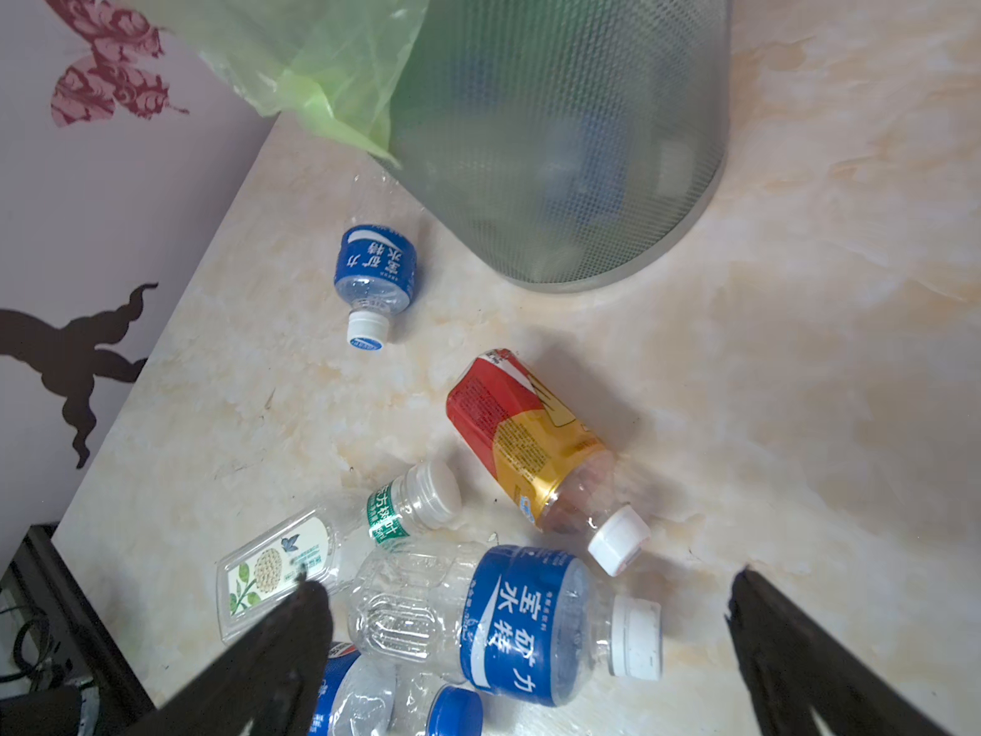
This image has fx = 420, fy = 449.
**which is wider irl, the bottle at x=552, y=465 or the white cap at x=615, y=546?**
The bottle.

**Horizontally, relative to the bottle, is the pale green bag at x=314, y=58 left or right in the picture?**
Left.

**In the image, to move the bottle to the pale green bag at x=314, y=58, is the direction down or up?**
Up.

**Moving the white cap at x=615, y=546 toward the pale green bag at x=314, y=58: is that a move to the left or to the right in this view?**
Left.

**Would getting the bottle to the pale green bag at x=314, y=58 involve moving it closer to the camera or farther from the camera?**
Closer.

